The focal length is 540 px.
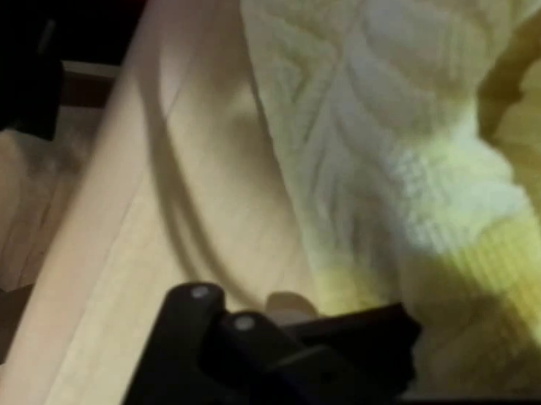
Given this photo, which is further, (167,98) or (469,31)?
(167,98)

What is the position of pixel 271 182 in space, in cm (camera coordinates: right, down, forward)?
(0.1, -0.6, 17.0)

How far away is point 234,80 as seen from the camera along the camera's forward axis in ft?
0.552

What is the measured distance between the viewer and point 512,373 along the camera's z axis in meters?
0.104

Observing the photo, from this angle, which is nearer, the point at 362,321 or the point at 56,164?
the point at 362,321

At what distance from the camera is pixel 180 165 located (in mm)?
179

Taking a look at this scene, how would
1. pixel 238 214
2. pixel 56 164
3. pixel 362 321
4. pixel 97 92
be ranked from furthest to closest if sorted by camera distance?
pixel 56 164, pixel 97 92, pixel 238 214, pixel 362 321

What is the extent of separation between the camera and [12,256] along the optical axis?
1133 millimetres

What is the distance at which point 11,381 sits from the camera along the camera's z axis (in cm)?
22.1

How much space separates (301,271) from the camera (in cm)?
17.1

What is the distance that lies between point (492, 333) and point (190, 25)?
0.124m

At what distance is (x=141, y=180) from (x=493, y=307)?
0.122 meters

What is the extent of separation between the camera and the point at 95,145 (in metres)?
0.193

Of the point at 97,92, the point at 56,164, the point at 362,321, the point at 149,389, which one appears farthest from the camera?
the point at 56,164

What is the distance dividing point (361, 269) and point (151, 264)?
0.277 ft

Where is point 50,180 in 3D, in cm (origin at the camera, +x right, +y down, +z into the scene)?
(-41.5, -4.1, 107.3)

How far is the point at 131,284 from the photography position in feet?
0.633

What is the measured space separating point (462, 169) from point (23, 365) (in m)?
0.187

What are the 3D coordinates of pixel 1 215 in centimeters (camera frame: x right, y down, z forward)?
(-53.0, 2.7, 112.6)

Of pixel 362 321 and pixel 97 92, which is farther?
pixel 97 92

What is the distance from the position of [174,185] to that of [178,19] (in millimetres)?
51

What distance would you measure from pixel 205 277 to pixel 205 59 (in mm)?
70

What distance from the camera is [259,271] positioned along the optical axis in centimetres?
17.6
